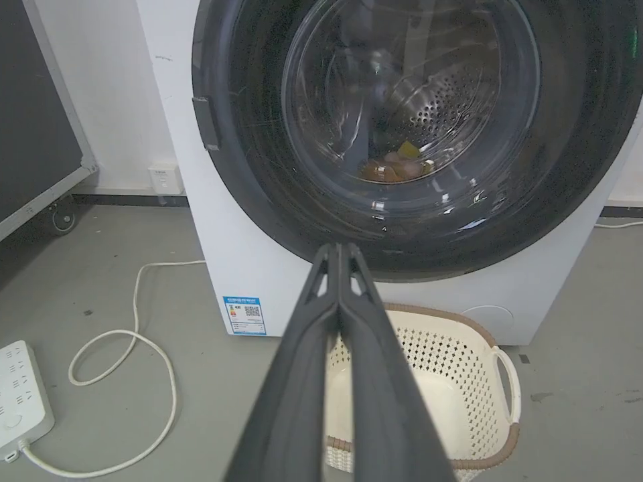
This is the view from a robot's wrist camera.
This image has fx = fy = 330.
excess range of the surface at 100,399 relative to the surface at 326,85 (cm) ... 22
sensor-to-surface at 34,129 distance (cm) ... 89
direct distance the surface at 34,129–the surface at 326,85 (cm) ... 92
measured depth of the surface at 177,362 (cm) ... 68
